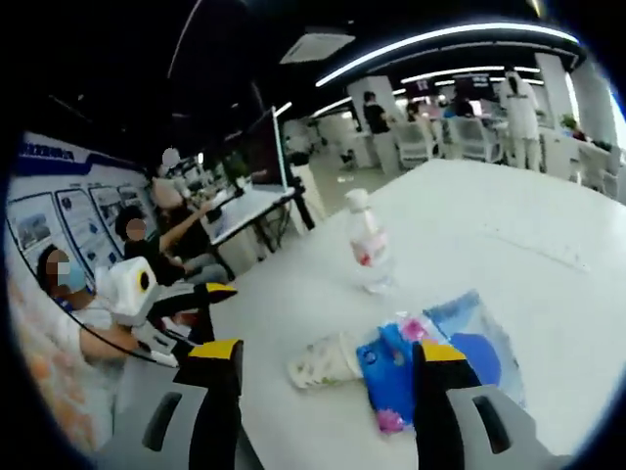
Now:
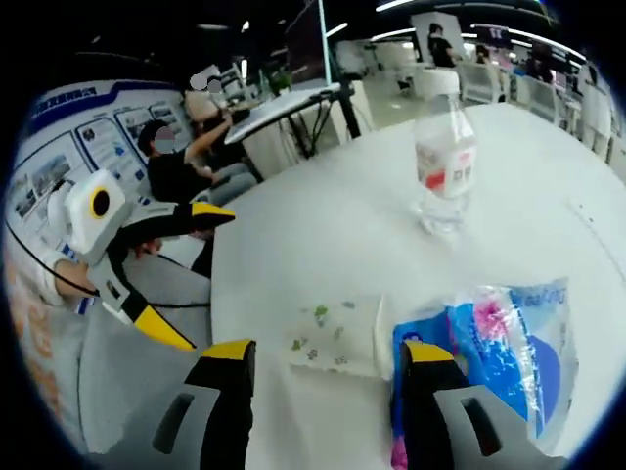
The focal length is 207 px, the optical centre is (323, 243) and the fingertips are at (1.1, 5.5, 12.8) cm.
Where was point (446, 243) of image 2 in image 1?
[383, 294]
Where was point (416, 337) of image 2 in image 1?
[371, 353]
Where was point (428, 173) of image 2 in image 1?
[360, 255]
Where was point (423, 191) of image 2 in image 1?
[359, 267]
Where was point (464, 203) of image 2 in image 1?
[389, 265]
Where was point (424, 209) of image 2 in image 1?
[363, 277]
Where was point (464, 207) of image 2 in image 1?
[390, 267]
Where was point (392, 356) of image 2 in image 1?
[359, 366]
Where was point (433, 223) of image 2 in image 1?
[371, 285]
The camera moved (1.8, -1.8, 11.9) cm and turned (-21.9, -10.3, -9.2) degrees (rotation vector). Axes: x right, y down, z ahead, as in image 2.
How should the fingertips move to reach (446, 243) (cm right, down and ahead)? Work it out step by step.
Match in image 1: (383, 294)
Lens distortion: too large to triangulate
Depth by eye ~ 20.6 cm
Right of the camera ~ 14.0 cm
Down from the camera ~ -0.1 cm
From the fingertips = (right, down, depth) - fingertips = (14.0, -0.1, 20.6) - (1.1, 5.5, 12.8) = (12.9, -5.6, 7.8) cm
Between the fingers? no
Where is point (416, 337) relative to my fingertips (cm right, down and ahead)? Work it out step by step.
Match in image 1: (371, 353)
Lens distortion: too large to triangulate
Depth by eye ~ 13.5 cm
Right of the camera ~ 7.1 cm
Down from the camera ~ 7.1 cm
From the fingertips = (right, down, depth) - fingertips = (7.1, 7.1, 13.5) - (1.1, 5.5, 12.8) = (6.0, 1.6, 0.7) cm
Between the fingers? no
